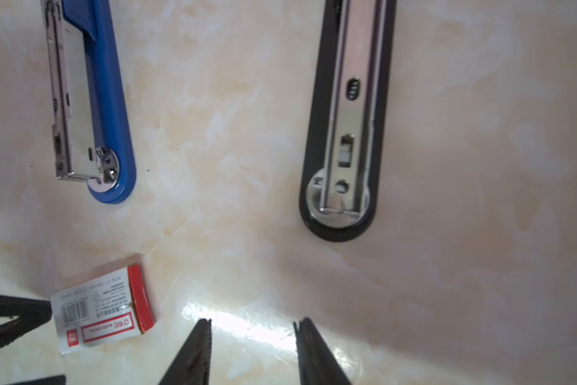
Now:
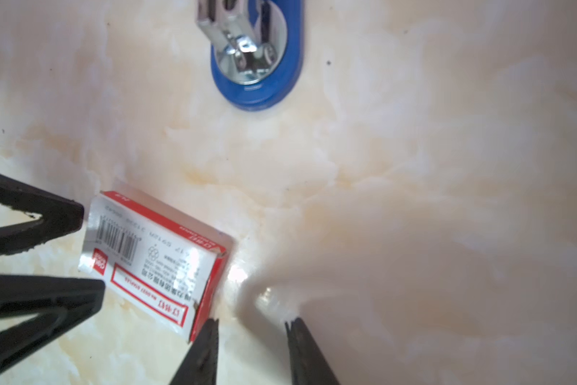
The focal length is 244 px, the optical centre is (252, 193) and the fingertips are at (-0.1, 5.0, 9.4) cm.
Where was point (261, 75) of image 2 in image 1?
[111, 184]
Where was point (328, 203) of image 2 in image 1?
[163, 248]
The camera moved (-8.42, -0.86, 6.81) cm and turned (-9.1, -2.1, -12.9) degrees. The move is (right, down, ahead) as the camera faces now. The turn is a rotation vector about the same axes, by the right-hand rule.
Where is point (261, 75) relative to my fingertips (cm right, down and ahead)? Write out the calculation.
In image 1: (111, 184)
Lens distortion: small
Without the rotation = (111, 184) rotated by (9.1, 2.1, 12.9) degrees = (129, 115)
Disparity in x = 129 − 261 = -132 px
Pixels from centre = 129 − 252 = -123 px
Depth = (focal length × move right − pixels from centre × move ahead) / disparity = (244 × (-8.42) − (-123) × 6.81) / (-132) = (-2054.48 − (-837.63)) / (-132) = -1216.85 / (-132) = 9.2 cm
Right of the camera ≈ 0.4 cm
Down from the camera ≈ -4.2 cm
From the fingertips = (right, down, depth) − fingertips = (0.4, -4.2, 9.2) − (-0.1, 5.0, 9.4) = (0.5, -9.2, -0.2) cm
Between the fingers? no
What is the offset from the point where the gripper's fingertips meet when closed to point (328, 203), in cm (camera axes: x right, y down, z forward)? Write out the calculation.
In image 1: (163, 248)
Lens distortion: small
Without the rotation = (163, 248) rotated by (9.1, 2.1, 12.9) degrees = (169, 189)
Disparity in x = 169 − 328 = -159 px
Pixels from centre = 169 − 252 = -83 px
Depth = (focal length × move right − pixels from centre × move ahead) / disparity = (244 × (-8.42) − (-83) × 6.81) / (-159) = (-2054.48 − (-565.23)) / (-159) = -1489.25 / (-159) = 9.4 cm
Right of the camera = (x − centre x) × depth / focal length = (328 − 252) × 9.4 / 244 = 2.9 cm
Down from the camera = (y − centre y) × depth / focal length = (203 − 193) × 9.4 / 244 = 0.4 cm
From the fingertips = (right, down, depth) − fingertips = (2.9, 0.4, 9.4) − (-0.1, 5.0, 9.4) = (3.0, -4.6, 0.0) cm
Between the fingers? no
